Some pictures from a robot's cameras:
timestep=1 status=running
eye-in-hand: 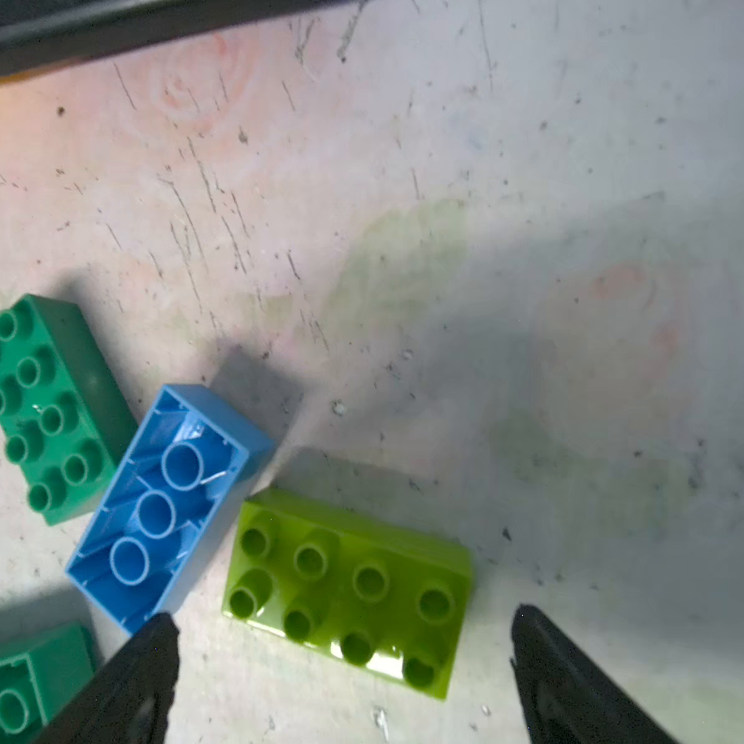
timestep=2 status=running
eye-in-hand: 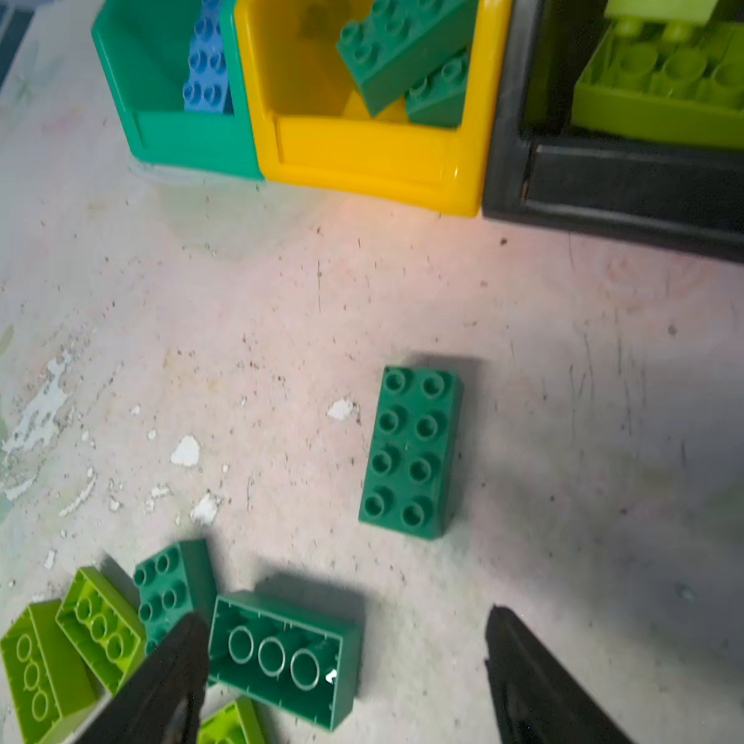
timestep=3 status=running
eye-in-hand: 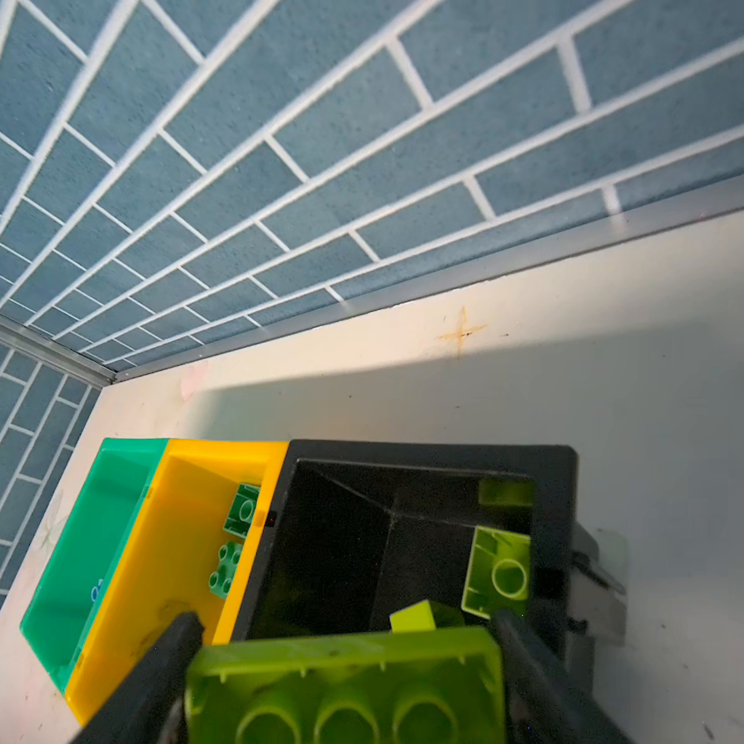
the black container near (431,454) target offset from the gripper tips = Right: 3 cm, then up: 0 cm, then forward: 6 cm
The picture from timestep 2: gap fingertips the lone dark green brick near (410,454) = 9 cm
